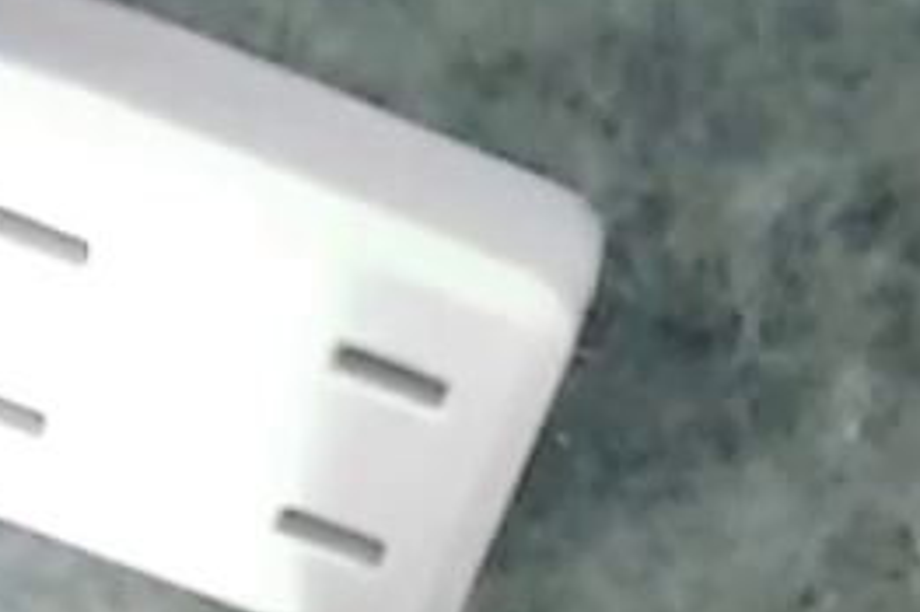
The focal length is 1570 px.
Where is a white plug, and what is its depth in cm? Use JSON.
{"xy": [145, 295], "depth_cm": 9.3}
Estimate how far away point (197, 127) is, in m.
0.091
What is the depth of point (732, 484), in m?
0.120
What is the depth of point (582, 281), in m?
0.095
